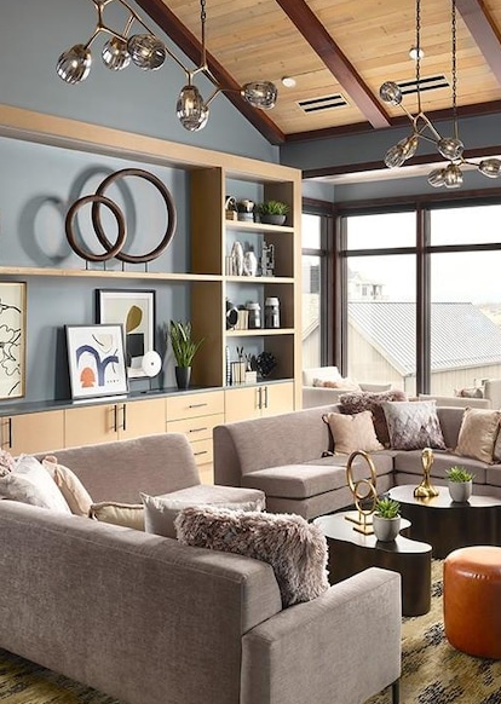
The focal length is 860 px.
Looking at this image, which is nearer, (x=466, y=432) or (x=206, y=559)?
(x=206, y=559)

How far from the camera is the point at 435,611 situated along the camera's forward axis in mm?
4054

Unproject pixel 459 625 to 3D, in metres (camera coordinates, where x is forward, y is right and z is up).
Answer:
(3.52, 0.84, -1.10)

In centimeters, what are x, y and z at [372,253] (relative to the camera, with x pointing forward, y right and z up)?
(1024, 145, 118)

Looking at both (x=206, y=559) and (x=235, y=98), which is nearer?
(x=206, y=559)

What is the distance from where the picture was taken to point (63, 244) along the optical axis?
6.53 m

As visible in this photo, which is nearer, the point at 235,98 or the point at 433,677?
the point at 433,677

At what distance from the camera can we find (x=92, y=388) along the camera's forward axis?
6.62 m

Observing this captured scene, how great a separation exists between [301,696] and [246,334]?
5361mm

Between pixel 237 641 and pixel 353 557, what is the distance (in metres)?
1.63

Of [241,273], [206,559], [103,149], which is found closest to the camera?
[206,559]

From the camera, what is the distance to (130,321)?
23.3ft

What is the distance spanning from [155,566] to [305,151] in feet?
21.2

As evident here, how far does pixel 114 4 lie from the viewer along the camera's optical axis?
276 inches

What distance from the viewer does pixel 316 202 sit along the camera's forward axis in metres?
10.1

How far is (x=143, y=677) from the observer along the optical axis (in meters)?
2.75

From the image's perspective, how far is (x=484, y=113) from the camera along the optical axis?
7346 mm

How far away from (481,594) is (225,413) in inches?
165

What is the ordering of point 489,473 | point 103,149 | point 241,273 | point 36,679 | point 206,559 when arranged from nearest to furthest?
point 206,559, point 36,679, point 489,473, point 103,149, point 241,273

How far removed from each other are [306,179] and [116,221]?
2.50m

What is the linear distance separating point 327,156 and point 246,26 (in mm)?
1701

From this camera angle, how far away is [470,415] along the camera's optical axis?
5934 mm

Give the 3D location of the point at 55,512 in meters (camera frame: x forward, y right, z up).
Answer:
(3.22, -0.72, -0.59)
